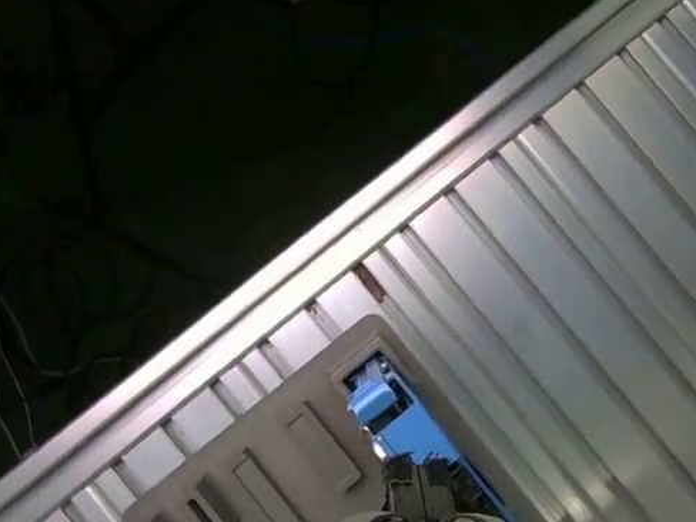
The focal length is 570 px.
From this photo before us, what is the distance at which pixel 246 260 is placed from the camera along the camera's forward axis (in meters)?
1.214

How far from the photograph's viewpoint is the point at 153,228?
4.002 feet

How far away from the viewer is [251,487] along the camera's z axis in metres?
0.347

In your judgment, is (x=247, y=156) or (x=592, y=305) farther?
(x=247, y=156)

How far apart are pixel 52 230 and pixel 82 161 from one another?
15.8 cm

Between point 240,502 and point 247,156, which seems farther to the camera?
point 247,156

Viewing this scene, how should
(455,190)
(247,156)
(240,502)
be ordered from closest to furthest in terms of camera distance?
1. (240,502)
2. (455,190)
3. (247,156)

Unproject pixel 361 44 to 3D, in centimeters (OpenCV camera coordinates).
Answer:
(3.1, -47.7, 124.8)

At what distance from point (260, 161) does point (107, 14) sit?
45.3 cm

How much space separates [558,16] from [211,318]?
3.953ft

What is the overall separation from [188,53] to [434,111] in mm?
548

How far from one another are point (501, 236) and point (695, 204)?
5.46 inches

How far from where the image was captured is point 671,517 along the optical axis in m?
0.357

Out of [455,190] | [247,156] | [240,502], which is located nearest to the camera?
[240,502]

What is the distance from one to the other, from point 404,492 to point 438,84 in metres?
1.203

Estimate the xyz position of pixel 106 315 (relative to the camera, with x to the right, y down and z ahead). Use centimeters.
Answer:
(-50.7, 11.6, 121.1)

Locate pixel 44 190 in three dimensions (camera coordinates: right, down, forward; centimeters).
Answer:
(-64.3, -15.0, 123.0)

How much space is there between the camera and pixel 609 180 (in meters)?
0.378

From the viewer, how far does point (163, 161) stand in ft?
4.033

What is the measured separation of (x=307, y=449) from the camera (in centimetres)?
34.9

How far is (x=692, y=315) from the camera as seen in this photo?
36.9 centimetres

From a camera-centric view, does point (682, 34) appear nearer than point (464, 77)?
Yes

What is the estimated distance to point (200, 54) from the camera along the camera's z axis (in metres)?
1.243
